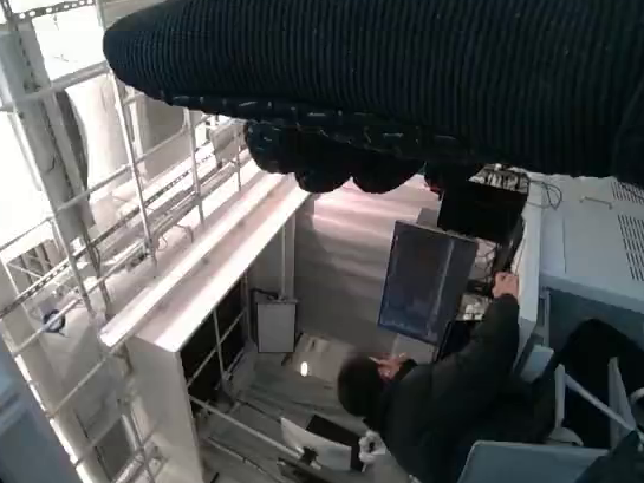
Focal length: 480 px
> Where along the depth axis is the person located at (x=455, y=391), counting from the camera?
121.0 cm.
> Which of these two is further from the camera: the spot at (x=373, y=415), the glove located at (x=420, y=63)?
The spot at (x=373, y=415).
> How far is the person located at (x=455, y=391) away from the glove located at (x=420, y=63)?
126.1 cm.
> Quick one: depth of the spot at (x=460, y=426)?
122.0 cm.
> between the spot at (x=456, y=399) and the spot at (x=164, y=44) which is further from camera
The spot at (x=456, y=399).
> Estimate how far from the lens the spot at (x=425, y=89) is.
6.2 cm.
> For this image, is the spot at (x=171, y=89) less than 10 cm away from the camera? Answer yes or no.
Yes.
